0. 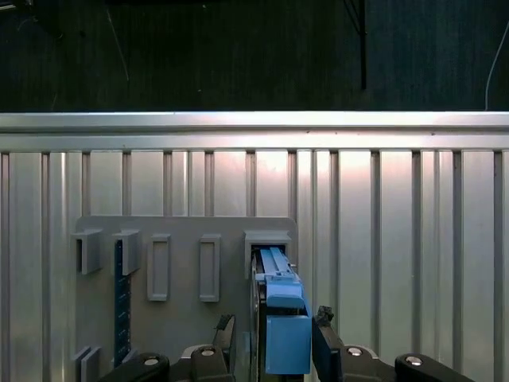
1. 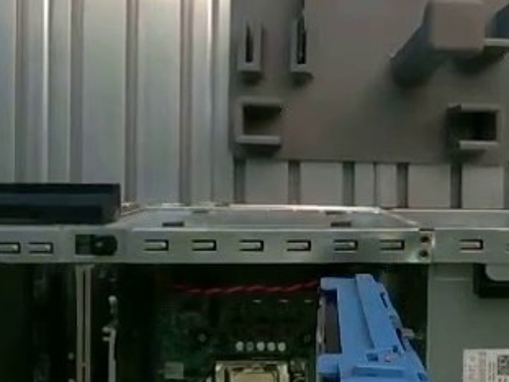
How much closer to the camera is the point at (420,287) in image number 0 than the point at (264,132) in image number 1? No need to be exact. 15cm
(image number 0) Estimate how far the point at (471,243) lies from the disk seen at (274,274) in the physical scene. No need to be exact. 24cm
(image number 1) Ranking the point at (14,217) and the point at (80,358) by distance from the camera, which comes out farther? the point at (80,358)
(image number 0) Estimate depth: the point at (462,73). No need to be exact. 114cm
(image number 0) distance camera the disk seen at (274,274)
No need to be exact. 17cm
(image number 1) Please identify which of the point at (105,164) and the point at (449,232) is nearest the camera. the point at (449,232)
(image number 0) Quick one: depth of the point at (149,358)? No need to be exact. 10cm
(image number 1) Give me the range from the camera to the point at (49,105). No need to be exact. 48cm
